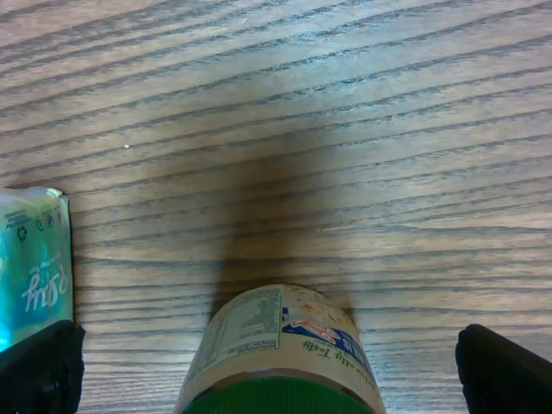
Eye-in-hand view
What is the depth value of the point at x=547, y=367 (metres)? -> Looks like 0.07 m.
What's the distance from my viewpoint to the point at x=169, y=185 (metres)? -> Looks like 0.15 m.
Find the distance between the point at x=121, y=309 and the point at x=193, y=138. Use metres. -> approx 0.08 m
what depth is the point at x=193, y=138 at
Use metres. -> 0.14 m.
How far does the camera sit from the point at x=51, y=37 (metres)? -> The point at x=51, y=37 sits about 0.14 m away.
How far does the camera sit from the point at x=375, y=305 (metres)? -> 0.16 m from the camera.
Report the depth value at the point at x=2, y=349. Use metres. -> Estimated at 0.11 m.
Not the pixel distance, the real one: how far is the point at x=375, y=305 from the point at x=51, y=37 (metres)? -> They're about 0.16 m apart.
